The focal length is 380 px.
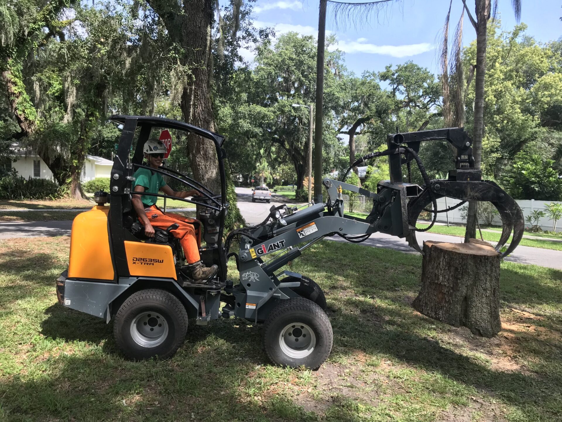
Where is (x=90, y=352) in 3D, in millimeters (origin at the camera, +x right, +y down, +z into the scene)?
(-2028, 1510, 4008)

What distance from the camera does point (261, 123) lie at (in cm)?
3172

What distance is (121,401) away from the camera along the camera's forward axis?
319cm

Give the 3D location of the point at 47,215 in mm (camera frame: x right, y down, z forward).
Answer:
(-9799, 178, 15797)

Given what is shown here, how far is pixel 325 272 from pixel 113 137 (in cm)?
4021

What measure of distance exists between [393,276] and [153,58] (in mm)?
8186

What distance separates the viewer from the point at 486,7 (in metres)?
7.29

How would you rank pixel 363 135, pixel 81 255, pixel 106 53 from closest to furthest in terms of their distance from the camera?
1. pixel 81 255
2. pixel 106 53
3. pixel 363 135

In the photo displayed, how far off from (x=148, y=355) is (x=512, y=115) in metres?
30.6

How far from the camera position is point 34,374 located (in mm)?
3578

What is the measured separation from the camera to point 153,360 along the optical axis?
3.83 meters

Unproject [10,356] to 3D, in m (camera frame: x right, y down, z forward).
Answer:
(-2.81, 1.51, 3.90)

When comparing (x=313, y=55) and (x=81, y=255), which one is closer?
(x=81, y=255)

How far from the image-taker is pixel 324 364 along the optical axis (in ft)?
13.1

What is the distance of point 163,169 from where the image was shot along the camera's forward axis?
13.4ft

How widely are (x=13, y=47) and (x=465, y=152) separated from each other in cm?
1675

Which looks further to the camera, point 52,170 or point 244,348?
point 52,170

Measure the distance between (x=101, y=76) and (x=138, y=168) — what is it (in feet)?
36.1

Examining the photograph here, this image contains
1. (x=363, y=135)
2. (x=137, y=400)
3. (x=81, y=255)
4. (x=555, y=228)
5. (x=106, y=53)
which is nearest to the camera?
(x=137, y=400)

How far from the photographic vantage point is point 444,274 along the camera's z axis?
4.45m

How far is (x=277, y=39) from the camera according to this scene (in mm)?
32656

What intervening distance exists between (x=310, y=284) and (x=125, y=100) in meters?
10.8

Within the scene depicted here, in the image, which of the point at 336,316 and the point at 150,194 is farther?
the point at 336,316
